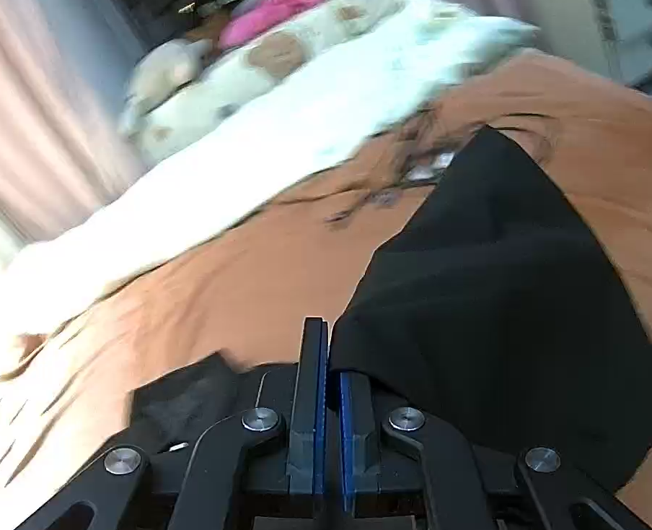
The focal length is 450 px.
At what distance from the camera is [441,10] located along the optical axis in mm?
868

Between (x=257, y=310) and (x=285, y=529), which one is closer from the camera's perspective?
(x=285, y=529)

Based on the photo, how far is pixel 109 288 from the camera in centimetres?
92.5

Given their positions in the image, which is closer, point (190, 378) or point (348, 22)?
point (190, 378)

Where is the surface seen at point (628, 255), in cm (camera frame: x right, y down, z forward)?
(26.9, -0.1, 33.3)

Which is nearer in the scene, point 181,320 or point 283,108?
point 181,320

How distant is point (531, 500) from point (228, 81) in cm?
143.8

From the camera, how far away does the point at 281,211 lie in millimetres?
770

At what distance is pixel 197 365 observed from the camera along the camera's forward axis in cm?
55.1

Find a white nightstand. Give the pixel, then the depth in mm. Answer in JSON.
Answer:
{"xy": [618, 21], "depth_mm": 861}

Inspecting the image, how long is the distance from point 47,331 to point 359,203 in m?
0.805

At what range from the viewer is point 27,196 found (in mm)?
1437

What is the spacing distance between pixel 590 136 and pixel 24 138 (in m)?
1.676

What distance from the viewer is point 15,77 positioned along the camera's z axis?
1.167 meters

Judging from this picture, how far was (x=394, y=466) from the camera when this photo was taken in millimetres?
76

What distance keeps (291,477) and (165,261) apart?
0.867 metres

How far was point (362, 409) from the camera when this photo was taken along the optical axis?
0.090m

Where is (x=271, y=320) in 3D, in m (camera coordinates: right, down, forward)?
(-0.070, 0.072, 0.576)
